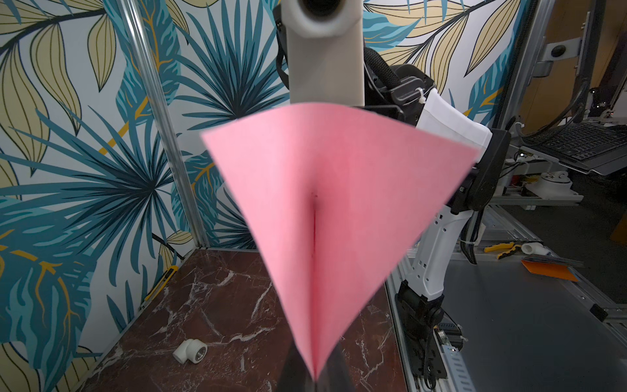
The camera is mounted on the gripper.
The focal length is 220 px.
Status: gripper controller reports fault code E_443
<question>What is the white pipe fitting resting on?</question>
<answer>The dark reddish marbled surface</answer>
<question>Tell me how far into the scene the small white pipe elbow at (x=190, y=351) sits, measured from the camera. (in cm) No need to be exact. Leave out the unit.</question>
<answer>51</answer>
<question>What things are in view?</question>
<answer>Pink sheet, white pipe fitting, robot arm, laptop, leaf-patterned wall, marbled surface</answer>
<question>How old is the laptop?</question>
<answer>The photo can't show how old the laptop is.</answer>
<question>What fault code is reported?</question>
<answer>E_443</answer>
